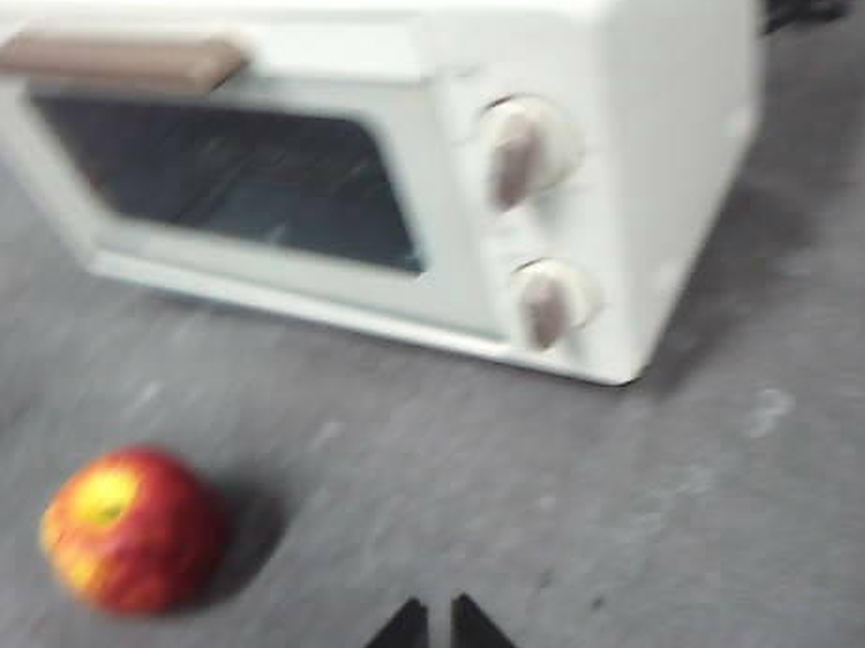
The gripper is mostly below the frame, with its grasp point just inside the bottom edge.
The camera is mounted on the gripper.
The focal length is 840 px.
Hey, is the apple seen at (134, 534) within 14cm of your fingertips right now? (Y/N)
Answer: N
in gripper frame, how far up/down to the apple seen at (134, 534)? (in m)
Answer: down 0.10m
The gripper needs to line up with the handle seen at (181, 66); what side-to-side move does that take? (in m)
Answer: left 0.10m
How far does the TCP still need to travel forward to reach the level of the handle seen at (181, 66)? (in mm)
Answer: 243mm
